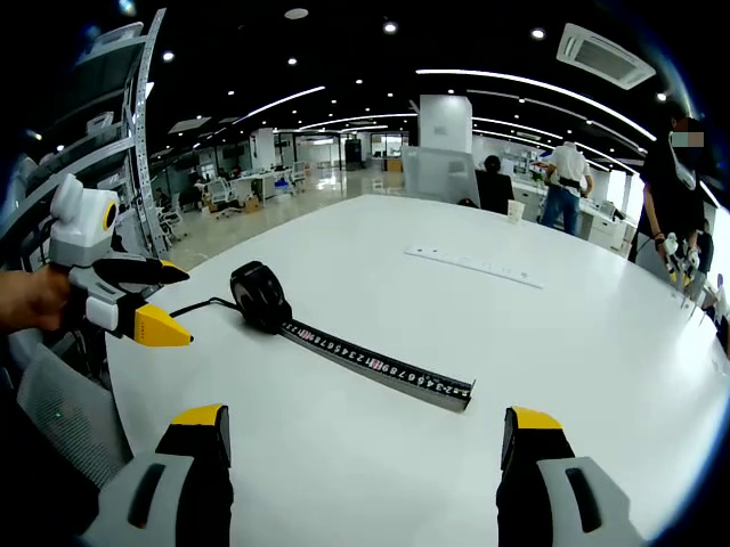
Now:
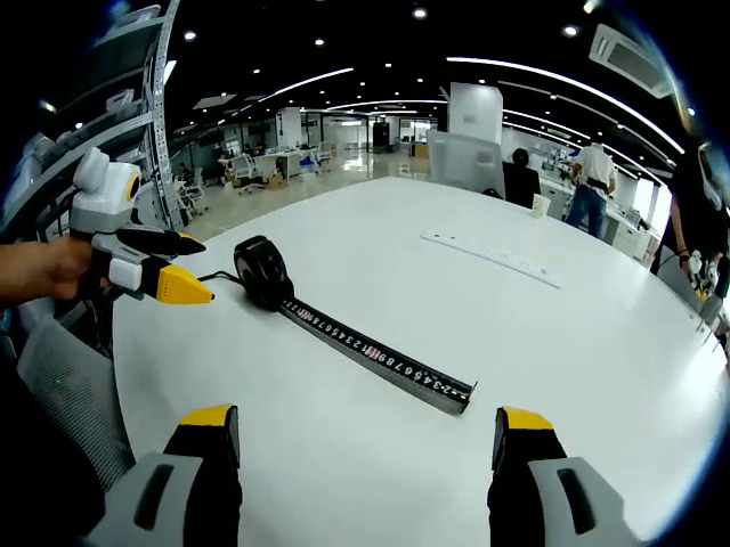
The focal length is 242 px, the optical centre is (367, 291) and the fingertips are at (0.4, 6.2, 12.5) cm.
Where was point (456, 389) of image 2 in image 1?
[457, 388]
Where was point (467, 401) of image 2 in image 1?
[468, 398]
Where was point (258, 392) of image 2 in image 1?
[258, 411]
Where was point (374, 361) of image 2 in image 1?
[378, 372]
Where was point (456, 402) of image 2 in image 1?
[459, 400]
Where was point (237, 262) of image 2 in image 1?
[234, 288]
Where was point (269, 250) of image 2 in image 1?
[267, 275]
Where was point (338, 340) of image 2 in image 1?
[341, 356]
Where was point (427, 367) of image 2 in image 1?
[428, 372]
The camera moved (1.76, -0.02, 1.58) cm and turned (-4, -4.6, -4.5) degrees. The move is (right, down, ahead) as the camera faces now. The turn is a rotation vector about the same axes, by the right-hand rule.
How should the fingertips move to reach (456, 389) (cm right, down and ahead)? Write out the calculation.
Match in image 1: (457, 388)
Lens distortion: significant, but it mostly cancels in the depth
Without the rotation = (457, 388) rotated by (4, 4.6, 4.5) degrees = (470, 379)
Disparity in x = 470 − 456 = 14 px
Pixels from centre = 470 − 367 = 103 px
Depth = (focal length × move right − pixels from centre × move ahead) ÷ disparity = (242 × 1.76 − 103 × 1.58) ÷ 14 = (425.92 − 162.74) ÷ 14 = 263.18 ÷ 14 = 18.8 cm
Right of the camera ≈ 7.8 cm
Down from the camera ≈ 8.6 cm
From the fingertips = (right, down, depth) − fingertips = (7.8, 8.6, 18.8) − (0.4, 6.2, 12.5) = (7.4, 2.4, 6.3) cm
Would closing now pinch that exact spot? no
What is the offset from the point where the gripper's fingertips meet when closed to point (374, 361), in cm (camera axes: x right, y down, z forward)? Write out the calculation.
Match in image 1: (378, 372)
Lens distortion: small
Without the rotation = (378, 372) rotated by (4, 4.6, 4.5) degrees = (391, 355)
Disparity in x = 391 − 374 = 17 px
Pixels from centre = 391 − 367 = 24 px
Depth = (focal length × move right − pixels from centre × move ahead) ÷ disparity = (242 × 1.76 − 24 × 1.58) ÷ 17 = (425.92 − 37.92) ÷ 17 = 388 ÷ 17 = 22.8 cm
Right of the camera ≈ 0.7 cm
Down from the camera ≈ 6.9 cm
From the fingertips = (right, down, depth) − fingertips = (0.7, 6.9, 22.8) − (0.4, 6.2, 12.5) = (0.3, 0.7, 10.3) cm
Would closing now pinch that exact spot? no
